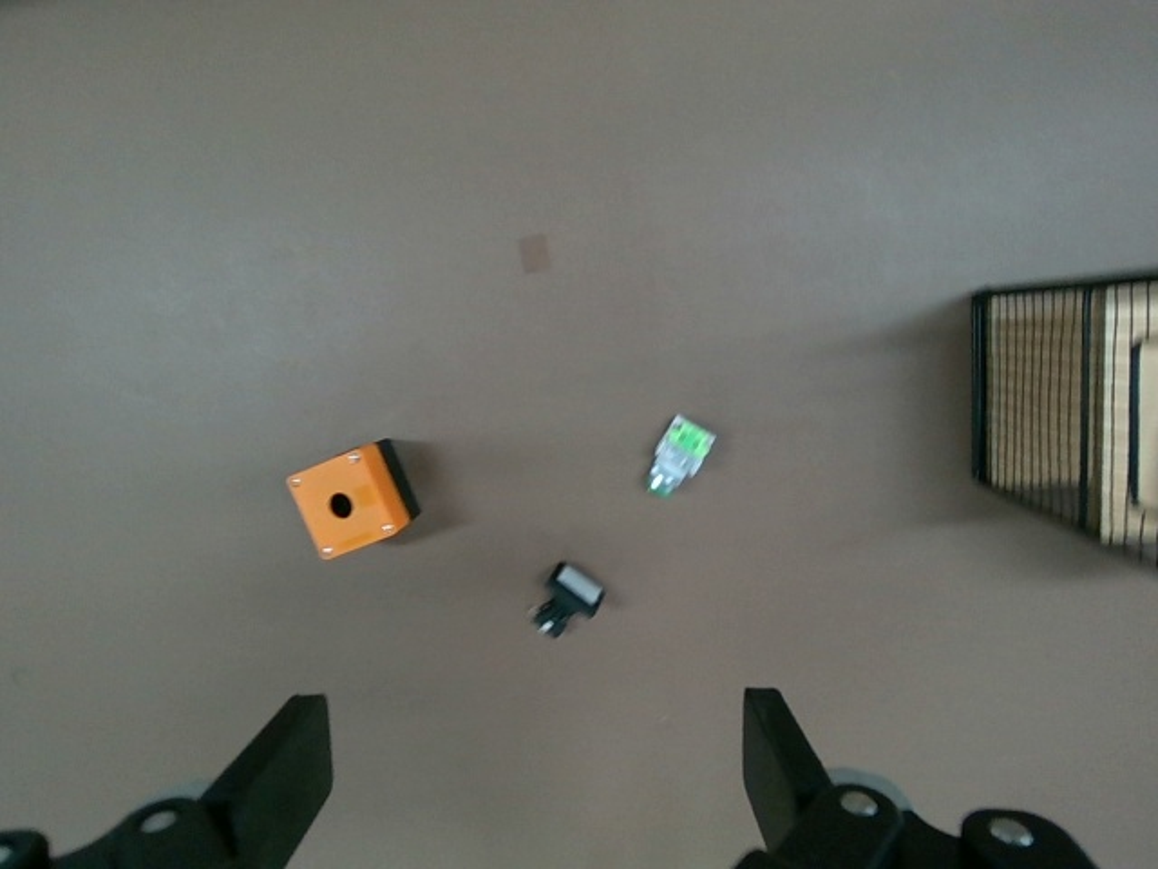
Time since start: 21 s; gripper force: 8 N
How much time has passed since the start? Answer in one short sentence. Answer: 21 seconds have passed since the start.
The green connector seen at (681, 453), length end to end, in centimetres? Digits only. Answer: 6.7
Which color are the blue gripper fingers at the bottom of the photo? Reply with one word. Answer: Black
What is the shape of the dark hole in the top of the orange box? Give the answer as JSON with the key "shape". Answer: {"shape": "round"}
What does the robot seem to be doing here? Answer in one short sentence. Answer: It seems to be getting ready to pick up small parts from a flat surface.
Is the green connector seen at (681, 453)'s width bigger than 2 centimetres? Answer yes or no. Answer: yes
